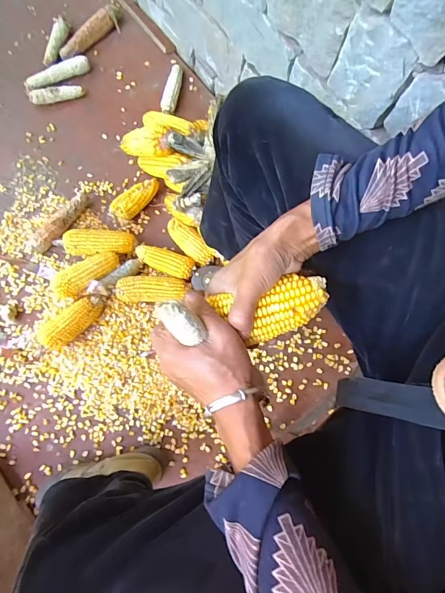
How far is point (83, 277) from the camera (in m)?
0.767
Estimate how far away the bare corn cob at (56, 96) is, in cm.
94.1
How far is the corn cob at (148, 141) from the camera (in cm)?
79.4
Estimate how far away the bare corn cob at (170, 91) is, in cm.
95.9
